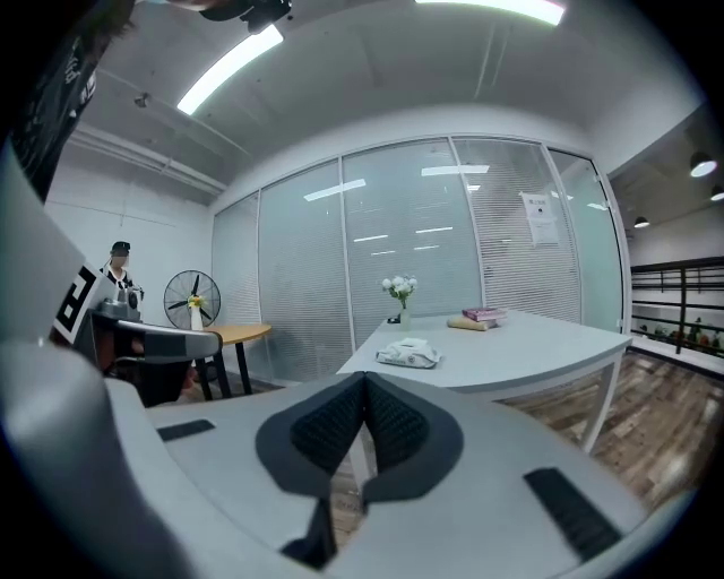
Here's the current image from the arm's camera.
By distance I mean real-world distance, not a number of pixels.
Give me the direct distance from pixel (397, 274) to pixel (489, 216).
0.94 m
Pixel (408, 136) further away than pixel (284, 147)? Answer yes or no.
No
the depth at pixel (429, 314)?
1.33 m
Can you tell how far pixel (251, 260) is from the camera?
1.85 m
